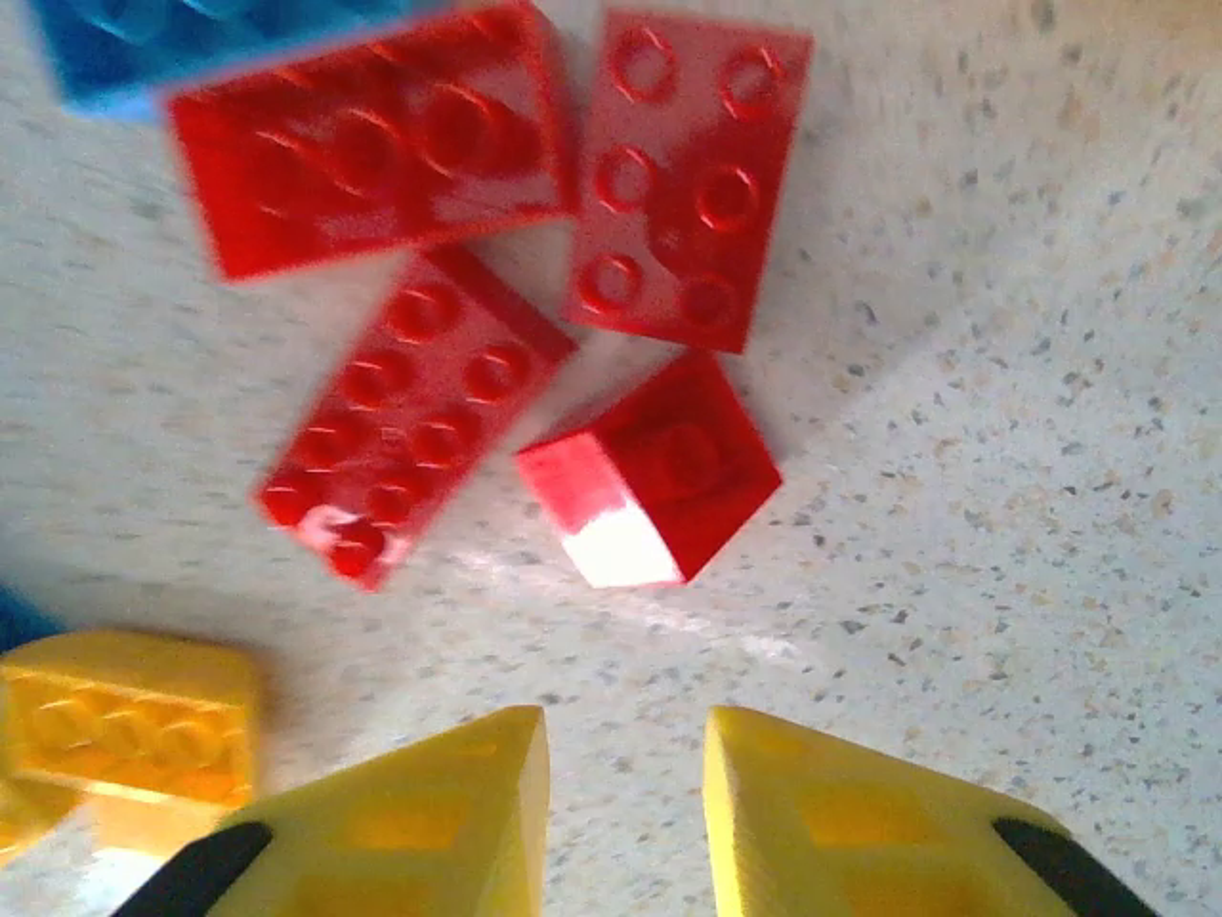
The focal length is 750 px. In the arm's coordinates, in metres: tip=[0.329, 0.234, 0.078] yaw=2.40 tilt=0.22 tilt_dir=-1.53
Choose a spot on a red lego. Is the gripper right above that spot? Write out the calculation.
Red lego: pixel (455, 354)
Where the gripper would land: (659, 595)
Error right in the picture ≈ -0.036 m
Error up in the picture ≈ 0.041 m
Picture right, in the arm's axes = (cos(yaw), sin(yaw)) = (cos(2.40), sin(2.40)) = (-0.737, 0.675)
Picture up, in the arm's axes = (-sin(yaw), cos(yaw)) = (-0.675, -0.737)
Move = error right × picture right + error up × picture up = -0.036 × (-0.737, 0.675) + 0.041 × (-0.675, -0.737) = (-0.001, -0.055) m
Target = tip + move = (0.329, 0.234) + (-0.001, -0.055) = (0.328, 0.179) m
Length of the move = √((-0.001)² + (-0.055)²) = 0.055 m
Lined up (within 0.02 m)? 0.055 ≥ 0.02, so no
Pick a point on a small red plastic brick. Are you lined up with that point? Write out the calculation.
Small red plastic brick: pixel (646, 486)
Where the gripper would land: (659, 595)
Error right in the picture ≈ -0.003 m
Error up in the picture ≈ 0.021 m
Picture right, in the arm's axes = (cos(yaw), sin(yaw)) = (cos(2.40), sin(2.40)) = (-0.737, 0.675)
Picture up, in the arm's axes = (-sin(yaw), cos(yaw)) = (-0.675, -0.737)
Move = error right × picture right + error up × picture up = -0.003 × (-0.737, 0.675) + 0.021 × (-0.675, -0.737) = (-0.012, -0.018) m
Target = tip + move = (0.329, 0.234) + (-0.012, -0.018) = (0.317, 0.216) m
Length of the move = √((-0.012)² + (-0.018)²) = 0.022 m
Lined up (within 0.02 m)? 0.022 ≥ 0.02, so no
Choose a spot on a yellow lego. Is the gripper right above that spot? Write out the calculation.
Yellow lego: pixel (146, 717)
Where the gripper would land: (659, 595)
Error right in the picture ≈ -0.122 m
Error up in the picture ≈ -0.045 m
Picture right, in the arm's axes = (cos(yaw), sin(yaw)) = (cos(2.40), sin(2.40)) = (-0.737, 0.675)
Picture up, in the arm's axes = (-sin(yaw), cos(yaw)) = (-0.675, -0.737)
Move = error right × picture right + error up × picture up = -0.122 × (-0.737, 0.675) + (-0.045) × (-0.675, -0.737) = (0.120, -0.049) m
Target = tip + move = (0.329, 0.234) + (0.120, -0.049) = (0.449, 0.185) m
Length of the move = √(0.120² + (-0.049)²) = 0.130 m
Lined up (within 0.02 m)? 0.130 ≥ 0.02, so no
